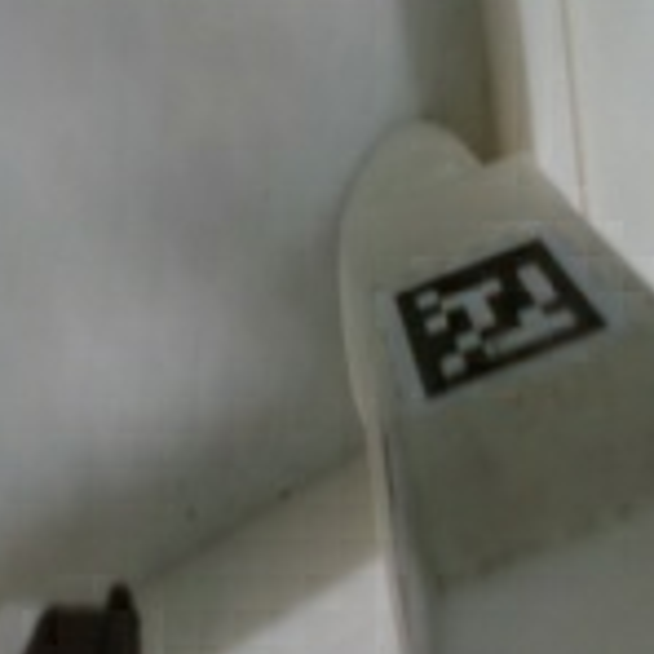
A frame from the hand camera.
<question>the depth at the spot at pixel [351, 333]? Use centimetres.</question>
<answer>13.3 cm</answer>
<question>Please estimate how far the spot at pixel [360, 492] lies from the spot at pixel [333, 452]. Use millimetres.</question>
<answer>10 mm</answer>
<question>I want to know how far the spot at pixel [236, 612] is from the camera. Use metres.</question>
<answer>0.131 m</answer>
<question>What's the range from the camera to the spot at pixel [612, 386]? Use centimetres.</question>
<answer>6.4 cm</answer>
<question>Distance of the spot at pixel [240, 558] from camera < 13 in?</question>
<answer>yep</answer>
